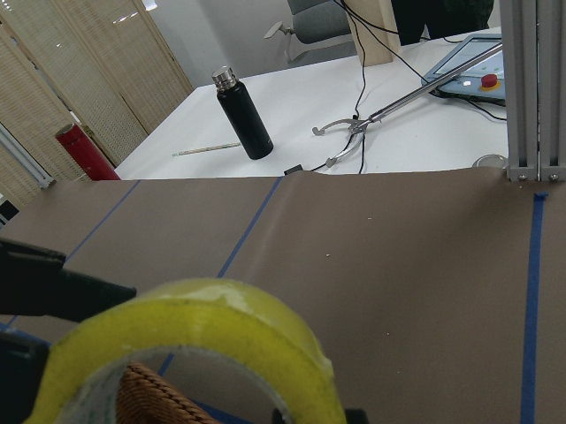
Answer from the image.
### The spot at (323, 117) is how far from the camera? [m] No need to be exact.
1.05 meters

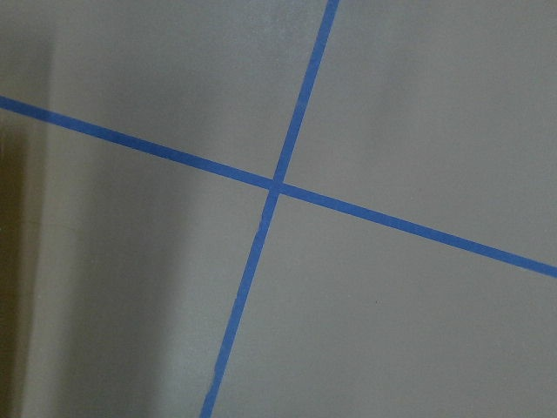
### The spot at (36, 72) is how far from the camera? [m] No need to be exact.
0.35 meters

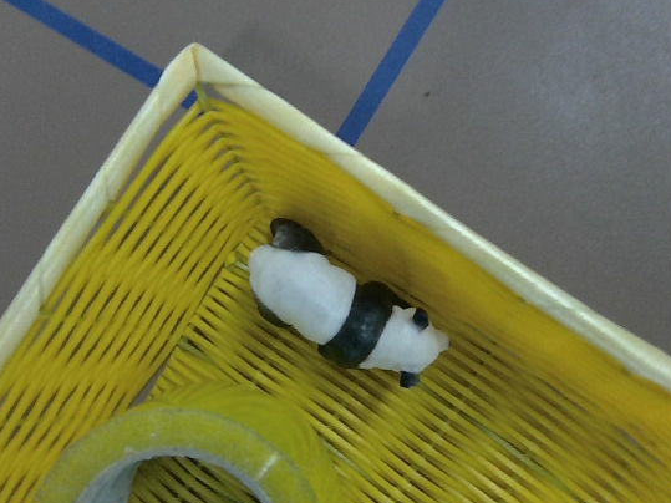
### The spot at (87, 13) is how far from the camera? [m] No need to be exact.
0.25 meters

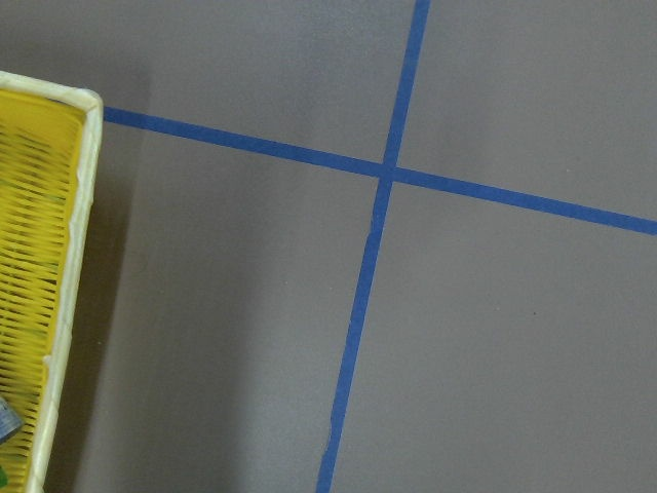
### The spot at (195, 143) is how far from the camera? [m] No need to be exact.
0.34 meters

